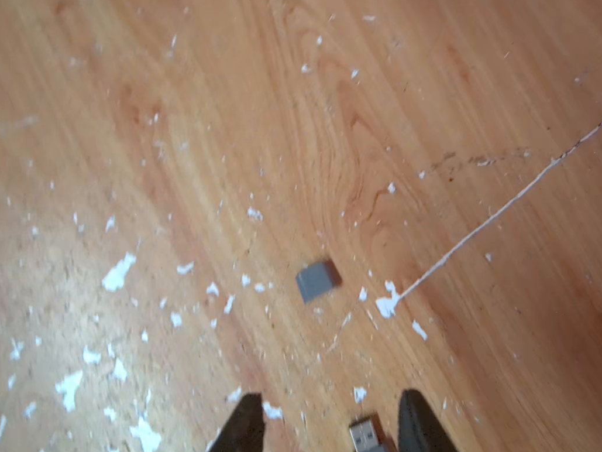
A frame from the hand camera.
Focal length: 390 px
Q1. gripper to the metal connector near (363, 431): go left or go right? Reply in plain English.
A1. To center on the metal connector near (363, 431), the arm must translate right.

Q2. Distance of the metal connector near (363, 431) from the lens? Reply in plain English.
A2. Relative to the camera, the metal connector near (363, 431) sits at a depth of 201 millimeters.

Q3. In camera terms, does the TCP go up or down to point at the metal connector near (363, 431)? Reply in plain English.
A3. In the camera picture, the vertical way to aim at the metal connector near (363, 431) is down.

